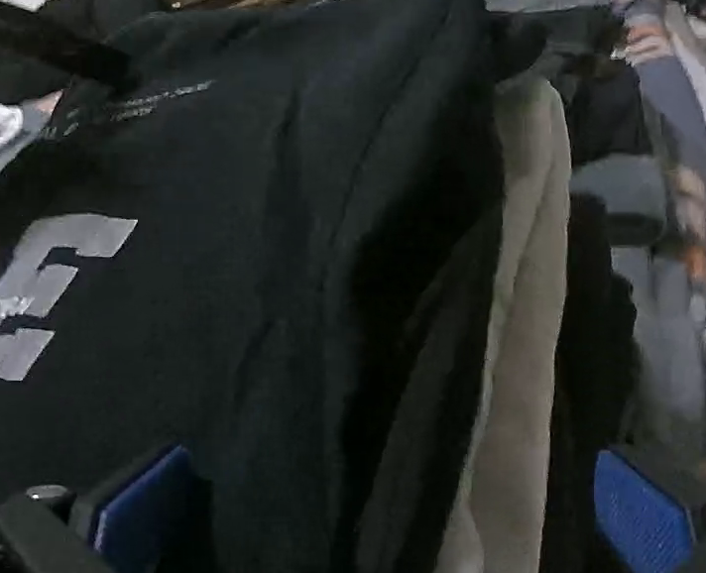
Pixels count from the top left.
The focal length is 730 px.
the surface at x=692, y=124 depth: 81.6 centimeters
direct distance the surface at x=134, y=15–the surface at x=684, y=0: 119.9 centimeters
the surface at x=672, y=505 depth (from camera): 9.0 centimeters
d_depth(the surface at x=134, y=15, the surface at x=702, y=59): 36.1 centimeters
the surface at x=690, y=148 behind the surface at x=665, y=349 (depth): 29.0 centimeters
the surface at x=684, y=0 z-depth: 142.9 centimeters
